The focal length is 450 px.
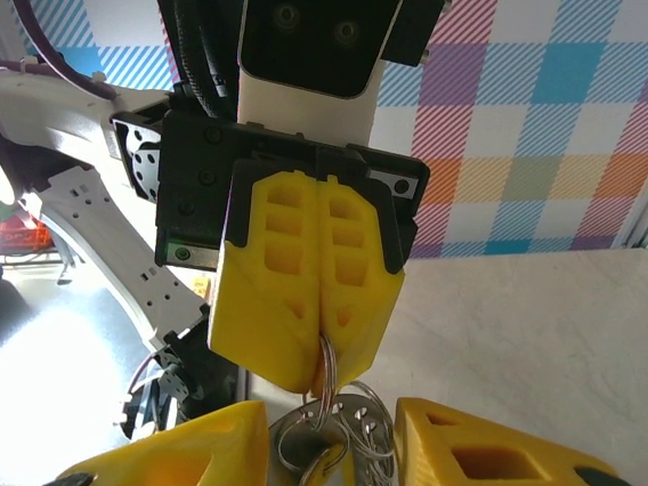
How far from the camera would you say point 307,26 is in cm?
13.6

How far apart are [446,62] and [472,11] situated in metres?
0.07

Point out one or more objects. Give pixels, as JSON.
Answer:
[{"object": "thin metal keyring", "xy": [326, 367]}]

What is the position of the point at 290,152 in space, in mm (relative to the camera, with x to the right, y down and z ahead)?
(-12, -32, 158)

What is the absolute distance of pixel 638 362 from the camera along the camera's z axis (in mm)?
607

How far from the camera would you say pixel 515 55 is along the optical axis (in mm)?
634

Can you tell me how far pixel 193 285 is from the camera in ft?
2.29

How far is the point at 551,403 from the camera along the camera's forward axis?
0.56 metres

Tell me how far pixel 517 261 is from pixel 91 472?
804 mm

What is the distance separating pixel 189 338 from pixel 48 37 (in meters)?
0.43

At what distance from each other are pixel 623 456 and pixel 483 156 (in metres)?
0.46

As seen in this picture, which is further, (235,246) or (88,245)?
(88,245)

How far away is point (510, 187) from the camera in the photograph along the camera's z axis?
2.543 feet

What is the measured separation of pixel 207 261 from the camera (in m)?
0.18

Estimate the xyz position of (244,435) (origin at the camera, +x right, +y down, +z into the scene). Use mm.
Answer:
(-13, 32, 74)

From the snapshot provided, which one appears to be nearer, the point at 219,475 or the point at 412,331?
the point at 219,475

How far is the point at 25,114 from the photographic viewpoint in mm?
350

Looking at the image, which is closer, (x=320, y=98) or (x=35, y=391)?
(x=320, y=98)
